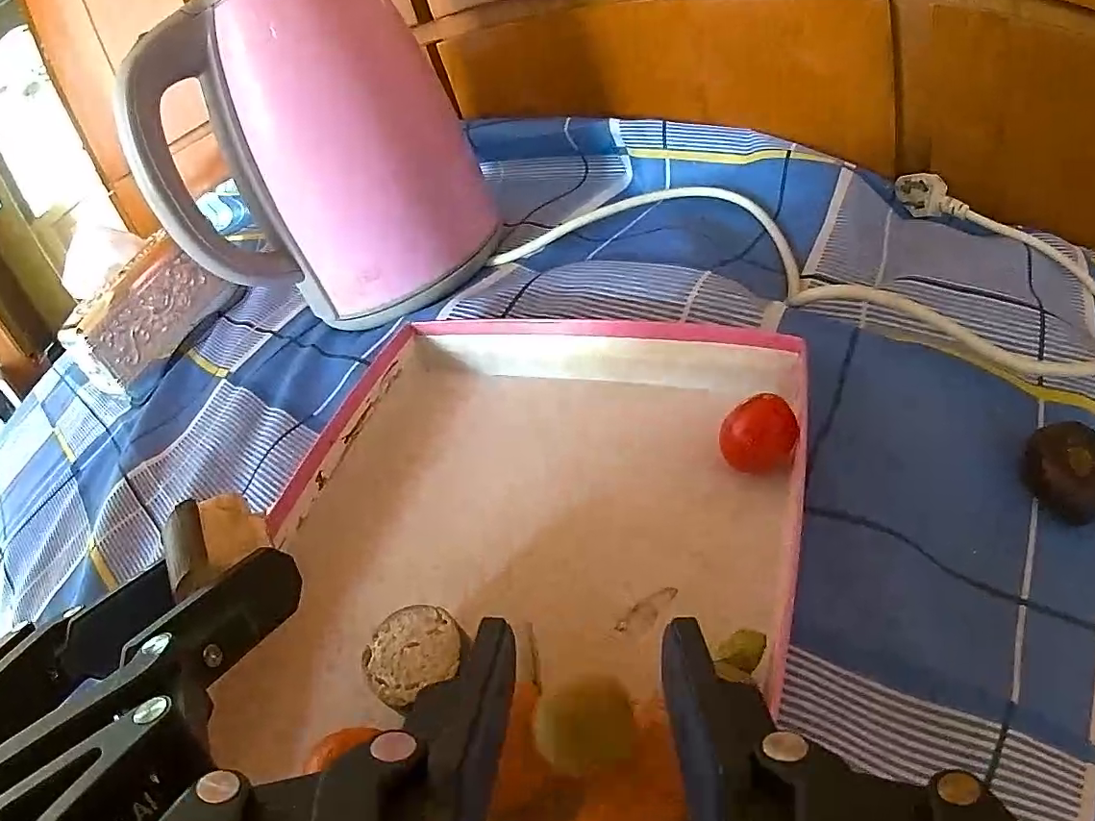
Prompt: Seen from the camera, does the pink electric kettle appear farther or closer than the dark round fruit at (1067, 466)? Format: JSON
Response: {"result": "farther"}

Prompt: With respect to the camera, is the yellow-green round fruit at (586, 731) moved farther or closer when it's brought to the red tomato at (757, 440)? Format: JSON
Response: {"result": "farther"}

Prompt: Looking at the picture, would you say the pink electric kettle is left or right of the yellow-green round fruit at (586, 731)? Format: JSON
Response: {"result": "left"}

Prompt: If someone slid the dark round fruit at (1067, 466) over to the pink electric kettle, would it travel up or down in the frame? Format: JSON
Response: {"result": "up"}

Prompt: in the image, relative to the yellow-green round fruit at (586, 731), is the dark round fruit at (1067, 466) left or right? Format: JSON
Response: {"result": "right"}

